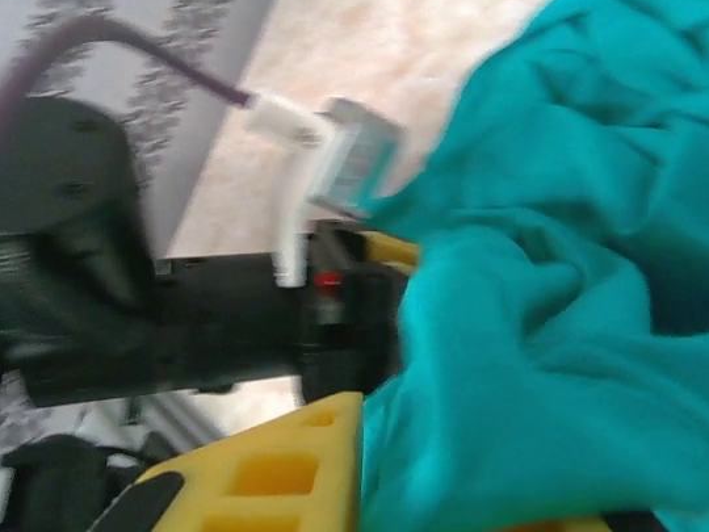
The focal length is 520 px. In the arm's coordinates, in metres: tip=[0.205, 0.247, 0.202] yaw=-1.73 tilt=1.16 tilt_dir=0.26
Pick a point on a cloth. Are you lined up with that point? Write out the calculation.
Cloth: at (600, 210)
Going straight down, the gripper lands at: (697, 477)
Error right in the picture ≈ 0.007 m (measured in the arm's xy plane; from this camera angle, the point appears left of the landing spot)
Error up in the picture ≈ 0.101 m
Picture right, in the arm's axes = (cos(yaw), sin(yaw)) = (cos(-1.73), sin(-1.73)) = (-0.159, -0.987)
Picture up, in the arm's axes = (-sin(yaw), cos(yaw)) = (0.987, -0.159)
Move = error right · picture right + error up · picture up = 0.007 · (-0.159, -0.987) + 0.101 · (0.987, -0.159) = (0.099, -0.023) m
Goal = tip + move = (0.205, 0.247) + (0.099, -0.023) = (0.304, 0.224) m
Length of the move = √(0.099² + (-0.023)²) = 0.102 m
Lined up (within 0.02 m)? 0.102 ≥ 0.02, so no
